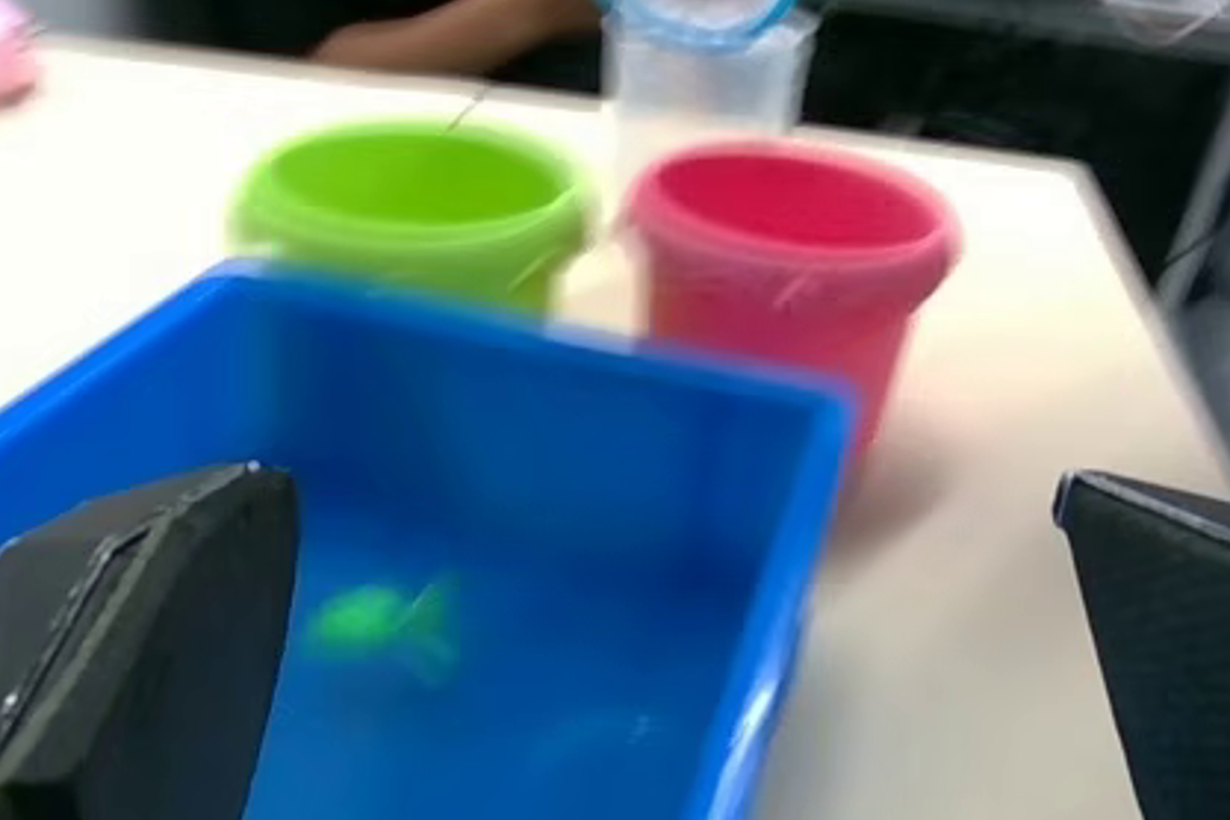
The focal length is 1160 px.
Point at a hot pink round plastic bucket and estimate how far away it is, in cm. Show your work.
Pixel: (797, 258)
Edges: (628, 195), (906, 325)
Apparent size = √((906 - 628)² + (325 - 195)²) = 307 px
Actual size ≈ 10.2 cm
Depth = focal length × actual size / apparent size = 1160 × 10.2 / 307 = 38.5 cm
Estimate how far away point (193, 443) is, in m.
0.340
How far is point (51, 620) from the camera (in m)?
0.066
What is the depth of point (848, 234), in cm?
42.9
